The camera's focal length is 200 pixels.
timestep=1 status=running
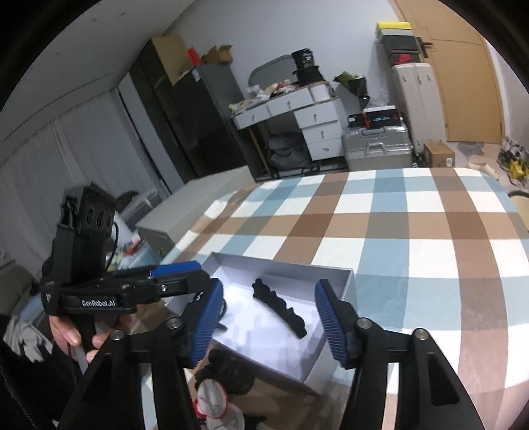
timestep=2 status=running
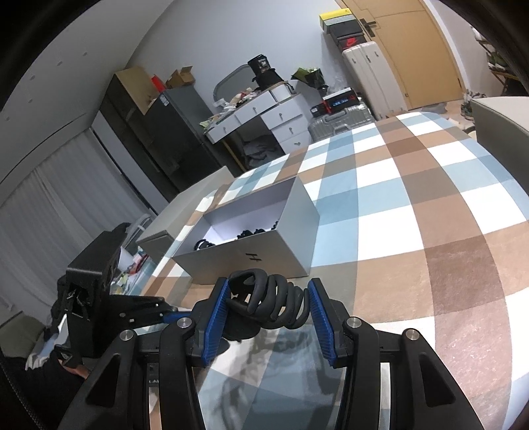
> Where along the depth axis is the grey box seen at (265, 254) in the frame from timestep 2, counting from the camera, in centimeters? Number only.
19.1
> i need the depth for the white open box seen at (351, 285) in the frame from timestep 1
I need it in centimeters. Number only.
14.8
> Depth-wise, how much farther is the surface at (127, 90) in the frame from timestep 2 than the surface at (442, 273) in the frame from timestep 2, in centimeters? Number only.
149.2
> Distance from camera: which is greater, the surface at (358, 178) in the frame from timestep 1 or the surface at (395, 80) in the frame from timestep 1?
surface at (395, 80) in the frame from timestep 1
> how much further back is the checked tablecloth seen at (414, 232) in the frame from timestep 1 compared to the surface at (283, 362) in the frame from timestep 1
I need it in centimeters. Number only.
6.2
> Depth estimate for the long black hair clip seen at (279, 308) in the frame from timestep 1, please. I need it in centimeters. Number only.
20.6
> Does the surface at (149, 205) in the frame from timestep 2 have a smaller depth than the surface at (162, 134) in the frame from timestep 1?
no
